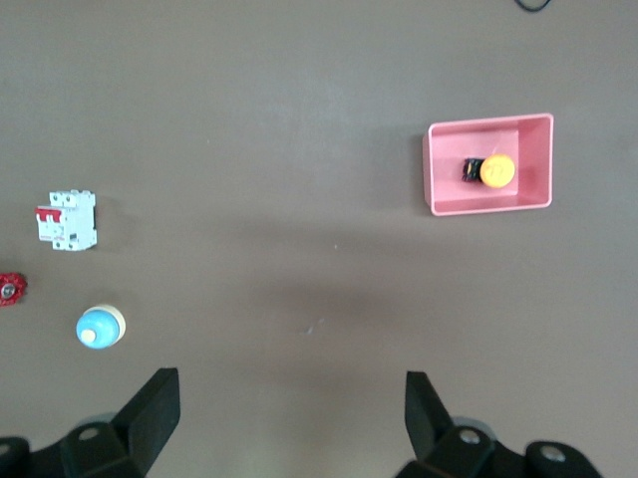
Only counting the approach direction, the yellow cap is forward of the fingertip plane by 293 millimeters.
For the fingers to line up with the yellow cap, the hand should shift 216 millimeters to the right.
